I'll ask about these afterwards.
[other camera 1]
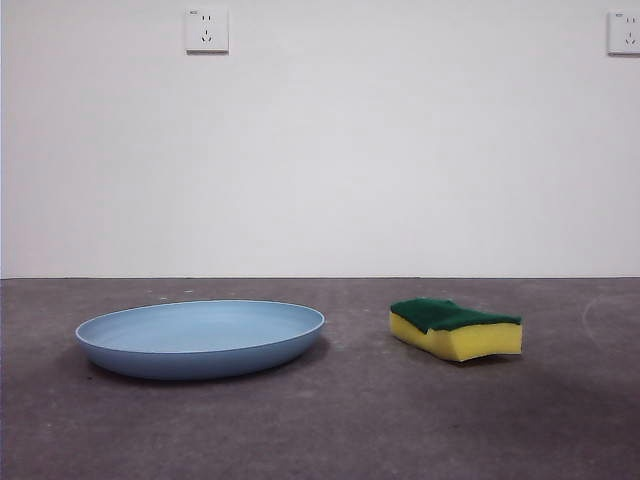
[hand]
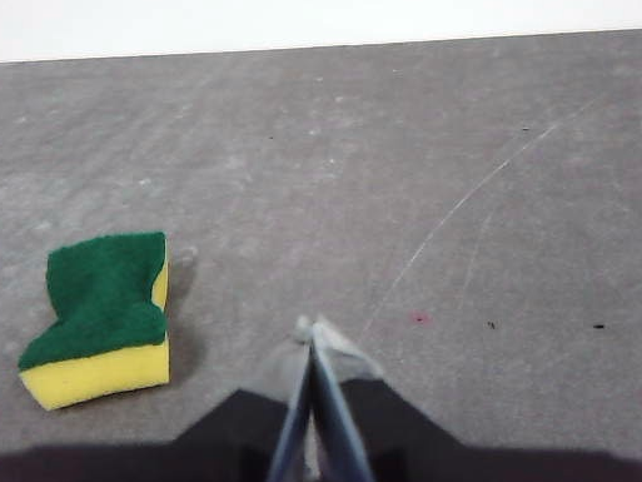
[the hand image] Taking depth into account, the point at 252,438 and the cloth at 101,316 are 22.2 centimetres apart.
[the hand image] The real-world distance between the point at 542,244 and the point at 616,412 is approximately 12.7 centimetres.
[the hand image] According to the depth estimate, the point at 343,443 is 9.2 centimetres from the camera.
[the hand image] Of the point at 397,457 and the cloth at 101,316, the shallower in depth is the point at 397,457.
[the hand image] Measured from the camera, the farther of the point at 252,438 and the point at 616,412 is the point at 616,412.
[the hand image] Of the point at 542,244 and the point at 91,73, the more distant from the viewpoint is the point at 91,73.
